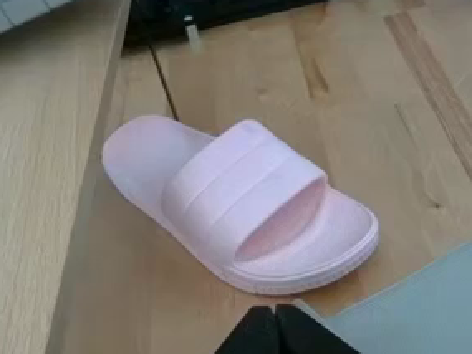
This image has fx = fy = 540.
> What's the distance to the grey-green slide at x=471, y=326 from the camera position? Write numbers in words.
two hundred eighty-seven millimetres
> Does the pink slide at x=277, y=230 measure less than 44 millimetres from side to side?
no
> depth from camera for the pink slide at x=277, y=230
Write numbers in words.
three hundred fifty-six millimetres
